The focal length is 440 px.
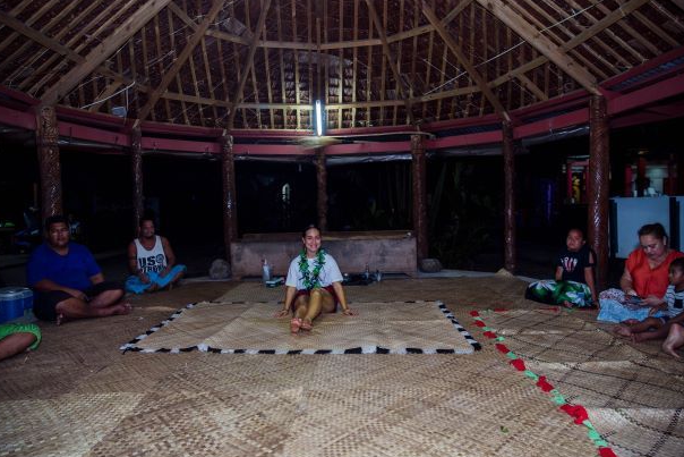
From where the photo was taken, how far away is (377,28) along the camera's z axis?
7.44 m

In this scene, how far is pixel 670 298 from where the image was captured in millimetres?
3758

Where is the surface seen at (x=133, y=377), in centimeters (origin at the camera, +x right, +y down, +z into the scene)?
(-154, 109, 321)

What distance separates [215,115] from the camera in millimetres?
8601

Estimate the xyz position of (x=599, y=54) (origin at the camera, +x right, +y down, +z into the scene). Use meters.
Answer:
(3.26, -2.19, 5.53)

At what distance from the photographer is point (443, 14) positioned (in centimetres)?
691

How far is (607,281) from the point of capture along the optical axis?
256 inches

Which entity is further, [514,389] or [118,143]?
[118,143]

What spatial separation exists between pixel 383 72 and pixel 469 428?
7.03 metres

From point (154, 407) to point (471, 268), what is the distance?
23.5 ft

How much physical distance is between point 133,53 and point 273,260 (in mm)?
3839

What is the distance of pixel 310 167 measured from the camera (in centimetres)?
1379

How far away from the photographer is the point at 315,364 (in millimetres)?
3396

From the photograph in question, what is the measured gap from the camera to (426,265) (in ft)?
26.2

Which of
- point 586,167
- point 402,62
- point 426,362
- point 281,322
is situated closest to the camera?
point 426,362

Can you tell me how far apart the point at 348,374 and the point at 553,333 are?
210 centimetres

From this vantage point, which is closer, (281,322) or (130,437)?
(130,437)

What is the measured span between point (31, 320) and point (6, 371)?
1974mm

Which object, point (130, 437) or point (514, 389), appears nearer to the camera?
point (130, 437)

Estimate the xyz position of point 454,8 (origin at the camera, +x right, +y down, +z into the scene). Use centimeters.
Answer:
(170, -332, 658)

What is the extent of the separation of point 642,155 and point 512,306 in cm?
827

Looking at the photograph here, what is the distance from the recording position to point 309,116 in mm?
9059

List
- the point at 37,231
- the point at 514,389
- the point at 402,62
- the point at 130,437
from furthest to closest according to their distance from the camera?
the point at 37,231 > the point at 402,62 > the point at 514,389 > the point at 130,437
